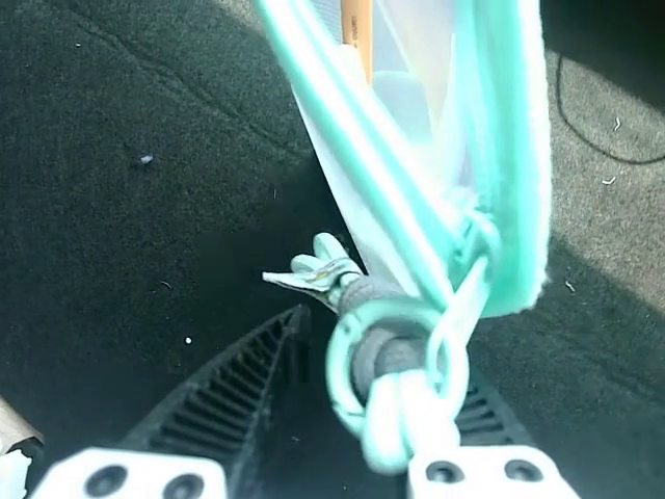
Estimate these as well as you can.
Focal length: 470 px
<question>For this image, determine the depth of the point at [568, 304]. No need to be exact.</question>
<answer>Approx. 27 centimetres.</answer>
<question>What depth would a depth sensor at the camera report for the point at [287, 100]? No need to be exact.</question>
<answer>Approx. 29 centimetres.</answer>
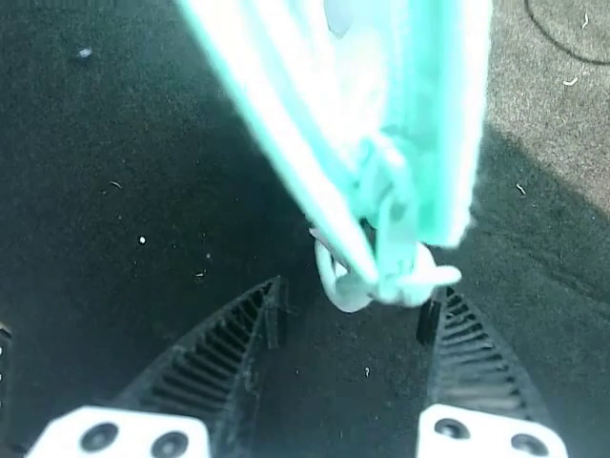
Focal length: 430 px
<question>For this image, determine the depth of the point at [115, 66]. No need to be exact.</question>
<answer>Approx. 24 centimetres.</answer>
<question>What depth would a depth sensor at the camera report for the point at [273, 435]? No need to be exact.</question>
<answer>Approx. 25 centimetres.</answer>
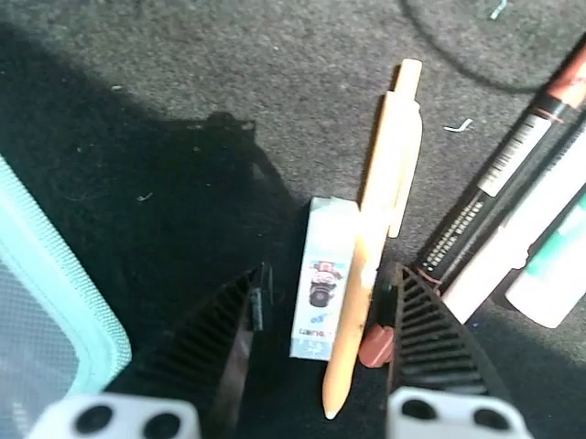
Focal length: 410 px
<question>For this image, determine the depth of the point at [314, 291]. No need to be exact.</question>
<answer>Approx. 16 centimetres.</answer>
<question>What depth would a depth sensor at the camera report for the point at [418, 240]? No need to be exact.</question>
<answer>Approx. 16 centimetres.</answer>
